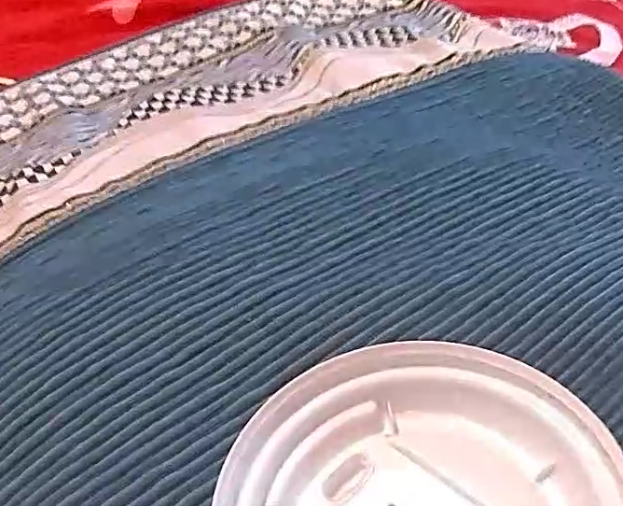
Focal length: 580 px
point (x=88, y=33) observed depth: 0.385m
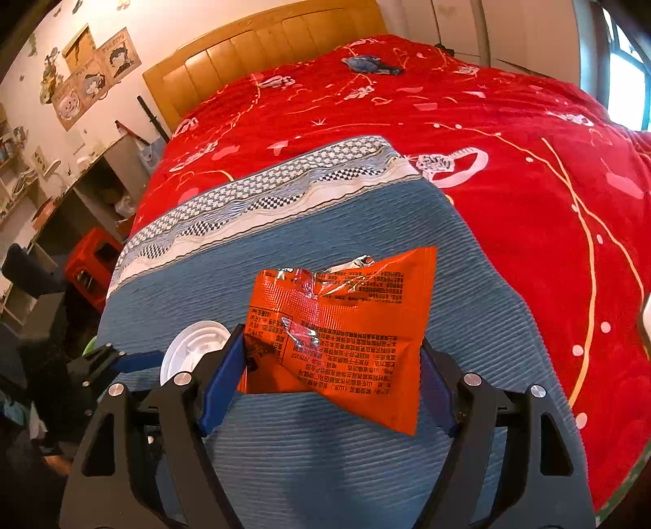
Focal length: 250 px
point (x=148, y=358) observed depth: 0.191m
